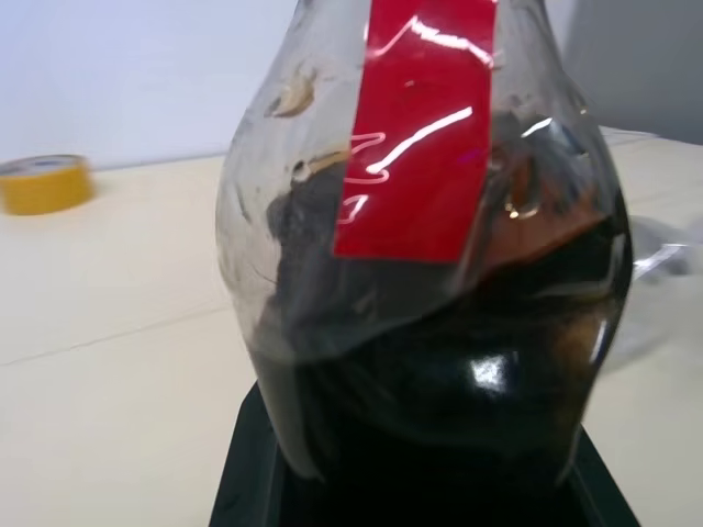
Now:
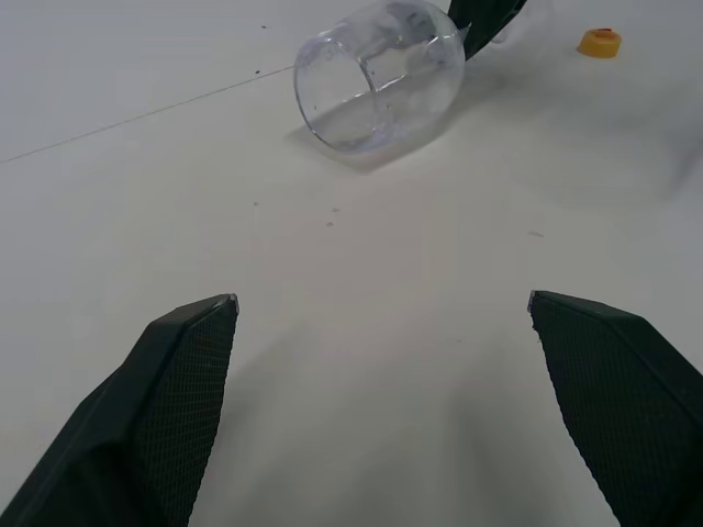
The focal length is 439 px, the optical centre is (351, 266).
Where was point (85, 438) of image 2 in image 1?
on the gripper
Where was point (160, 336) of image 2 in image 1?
on the gripper
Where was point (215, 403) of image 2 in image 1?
on the gripper
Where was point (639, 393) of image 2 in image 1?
on the gripper
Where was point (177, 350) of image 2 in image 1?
on the gripper
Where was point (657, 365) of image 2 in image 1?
on the gripper
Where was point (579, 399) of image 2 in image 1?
on the gripper
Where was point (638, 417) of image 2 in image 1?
on the gripper
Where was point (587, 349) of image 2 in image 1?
on the gripper
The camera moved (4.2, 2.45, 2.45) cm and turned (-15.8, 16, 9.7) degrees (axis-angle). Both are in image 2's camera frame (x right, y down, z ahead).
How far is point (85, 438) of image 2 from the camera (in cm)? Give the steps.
Same point in image 1: it moves with the camera, so can't triangulate
Estimated depth: about 5.7 cm
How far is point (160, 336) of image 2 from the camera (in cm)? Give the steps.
Same point in image 1: it moves with the camera, so can't triangulate
Estimated depth: about 7.2 cm
